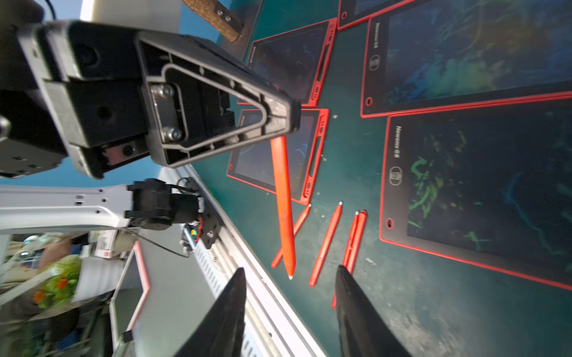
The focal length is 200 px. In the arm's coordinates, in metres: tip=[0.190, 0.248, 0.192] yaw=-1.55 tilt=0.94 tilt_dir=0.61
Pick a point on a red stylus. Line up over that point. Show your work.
Red stylus: at (354, 223)
Where the gripper would land: (382, 250)
Gap right in the image ≈ -0.028 m
Gap up in the image ≈ 0.028 m
Image right, in the arm's axes = (cos(yaw), sin(yaw)) = (cos(-1.55), sin(-1.55)) = (0.021, -1.000)
Image up, in the arm's axes = (-sin(yaw), cos(yaw)) = (1.000, 0.021)
Move = gap right · image right + gap up · image up = -0.028 · (0.021, -1.000) + 0.028 · (1.000, 0.021) = (0.027, 0.029) m
New position = tip + move = (0.190, 0.248) + (0.027, 0.029) = (0.217, 0.277) m
Length of the move = √(0.027² + 0.029²) = 0.040 m
Already lined up (within 0.02 m)? 0.040 ≥ 0.02, so no
